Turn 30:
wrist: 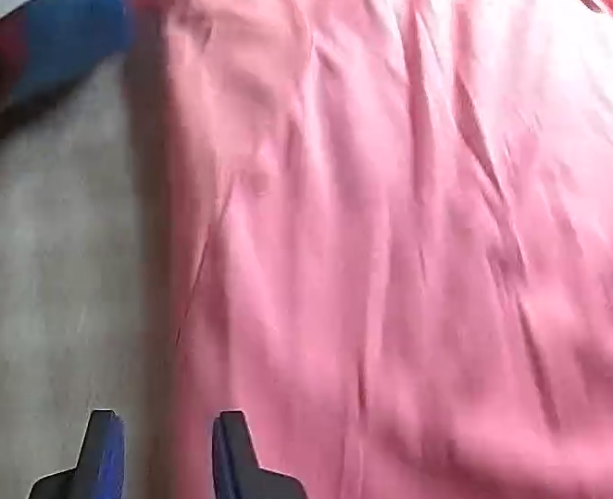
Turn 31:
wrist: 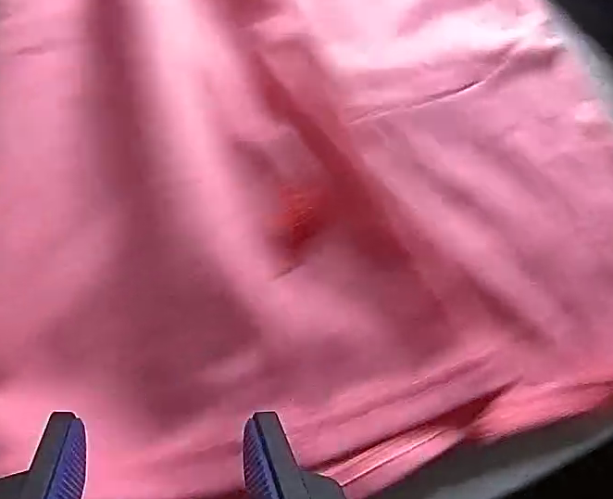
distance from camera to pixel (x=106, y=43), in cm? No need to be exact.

18 centimeters.

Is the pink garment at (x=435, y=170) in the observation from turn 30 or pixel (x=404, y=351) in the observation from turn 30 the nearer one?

Pixel (x=404, y=351) in the observation from turn 30.

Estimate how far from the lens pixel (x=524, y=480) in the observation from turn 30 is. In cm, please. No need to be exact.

19 centimeters.

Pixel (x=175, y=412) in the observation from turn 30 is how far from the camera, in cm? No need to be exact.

16 centimeters.

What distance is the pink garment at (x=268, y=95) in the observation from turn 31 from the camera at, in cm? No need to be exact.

19 centimeters.

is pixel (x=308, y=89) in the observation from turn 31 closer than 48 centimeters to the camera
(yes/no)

Yes.

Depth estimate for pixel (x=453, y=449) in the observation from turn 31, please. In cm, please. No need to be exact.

18 centimeters.

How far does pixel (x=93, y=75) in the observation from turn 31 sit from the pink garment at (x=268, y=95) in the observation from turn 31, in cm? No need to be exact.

6 centimeters.

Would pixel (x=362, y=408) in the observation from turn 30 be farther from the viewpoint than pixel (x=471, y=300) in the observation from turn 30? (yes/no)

No.

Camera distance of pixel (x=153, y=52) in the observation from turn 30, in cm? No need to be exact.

22 centimeters.

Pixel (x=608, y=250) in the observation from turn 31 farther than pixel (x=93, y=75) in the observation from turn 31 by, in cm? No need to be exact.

7 centimeters.

